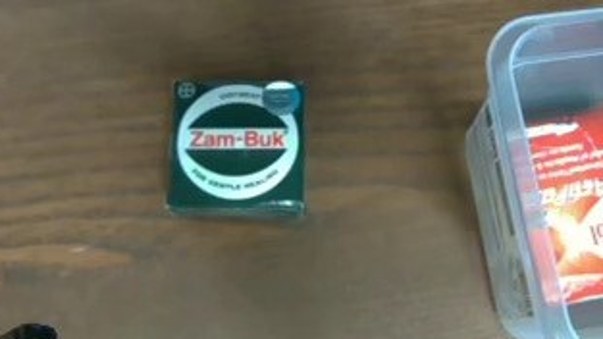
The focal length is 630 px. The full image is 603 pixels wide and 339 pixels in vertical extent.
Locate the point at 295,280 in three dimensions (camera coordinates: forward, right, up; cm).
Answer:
(30.3, -0.2, -5.2)

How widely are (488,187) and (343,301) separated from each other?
88 mm

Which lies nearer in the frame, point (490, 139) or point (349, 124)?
point (490, 139)

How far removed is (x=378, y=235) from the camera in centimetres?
30.7

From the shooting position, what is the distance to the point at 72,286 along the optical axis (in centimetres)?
30.6

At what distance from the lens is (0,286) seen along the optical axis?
0.31m

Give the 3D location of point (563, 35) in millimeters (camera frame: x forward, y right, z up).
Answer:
(233, 102, 52)

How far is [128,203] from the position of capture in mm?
315

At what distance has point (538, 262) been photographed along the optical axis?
20.8 centimetres

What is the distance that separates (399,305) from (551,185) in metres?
0.09

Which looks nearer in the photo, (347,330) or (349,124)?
(347,330)

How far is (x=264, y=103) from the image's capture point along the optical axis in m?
0.30

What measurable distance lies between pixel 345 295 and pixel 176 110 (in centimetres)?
11.8

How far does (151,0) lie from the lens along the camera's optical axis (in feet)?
1.12

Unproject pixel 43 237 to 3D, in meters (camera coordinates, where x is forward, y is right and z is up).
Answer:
(0.312, -0.123, -0.032)

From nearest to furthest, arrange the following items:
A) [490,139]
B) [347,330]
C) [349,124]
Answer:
[490,139], [347,330], [349,124]

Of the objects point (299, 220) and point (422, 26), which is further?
point (422, 26)

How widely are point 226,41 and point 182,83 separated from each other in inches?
1.84

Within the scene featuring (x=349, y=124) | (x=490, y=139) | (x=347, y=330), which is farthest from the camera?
(x=349, y=124)

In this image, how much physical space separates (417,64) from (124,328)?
0.641 ft

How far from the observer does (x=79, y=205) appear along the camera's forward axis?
31.5 cm

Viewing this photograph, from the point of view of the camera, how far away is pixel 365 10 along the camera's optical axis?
33.8 centimetres

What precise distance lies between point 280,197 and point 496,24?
0.16 meters
